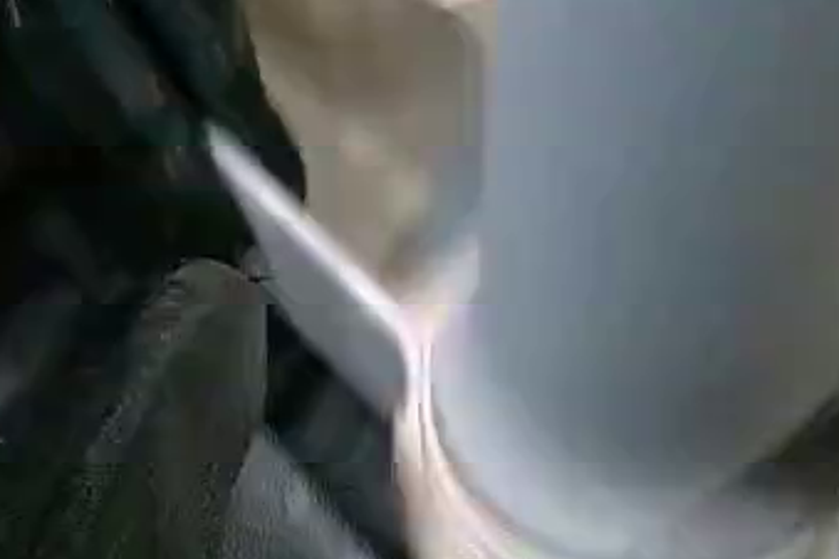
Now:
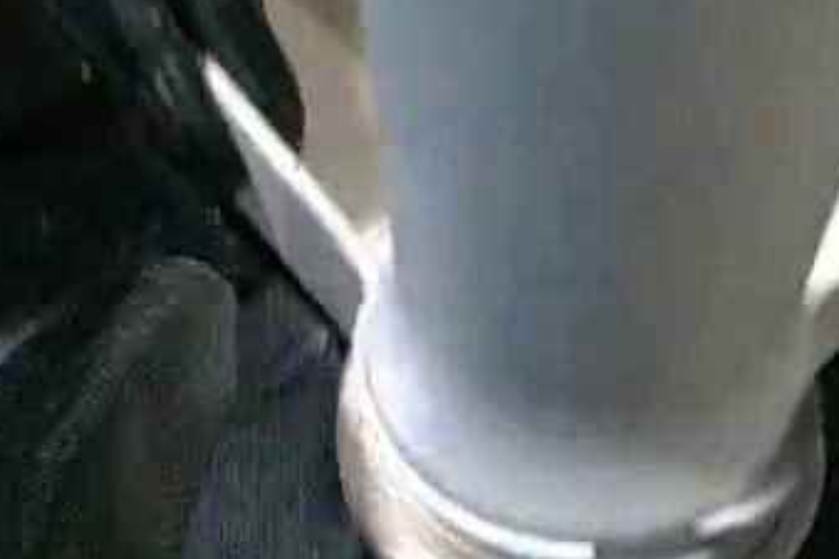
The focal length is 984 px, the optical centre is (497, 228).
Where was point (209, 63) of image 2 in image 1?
[209, 129]
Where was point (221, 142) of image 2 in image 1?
[227, 207]
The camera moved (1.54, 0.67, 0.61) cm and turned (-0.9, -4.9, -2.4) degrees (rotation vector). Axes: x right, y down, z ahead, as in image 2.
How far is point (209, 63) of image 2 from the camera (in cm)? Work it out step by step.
Same point in image 1: (209, 129)
Lens distortion: small
With the camera's turn undone = (209, 129) rotated by (0.9, 4.9, 2.4) degrees = (302, 106)
Parallax in x = 302 − 209 = 93 px
Pixels from centre = 302 − 497 = -195 px
Depth = (focal length × move right − pixels from centre × move ahead) ÷ parallax = (984 × 1.54 − (-195) × 0.61) ÷ 93 = (1515.36 − (-118.95)) ÷ 93 = 1634.31 ÷ 93 = 17.6 cm
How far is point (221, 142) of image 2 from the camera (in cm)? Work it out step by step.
Same point in image 1: (227, 207)
Lens distortion: small
With the camera's turn undone = (227, 207) rotated by (0.9, 4.9, 2.4) degrees = (317, 183)
Parallax in x = 317 − 221 = 96 px
Pixels from centre = 317 − 497 = -180 px
Depth = (focal length × move right − pixels from centre × move ahead) ÷ parallax = (984 × 1.54 − (-180) × 0.61) ÷ 96 = (1515.36 − (-109.8)) ÷ 96 = 1625.16 ÷ 96 = 16.9 cm
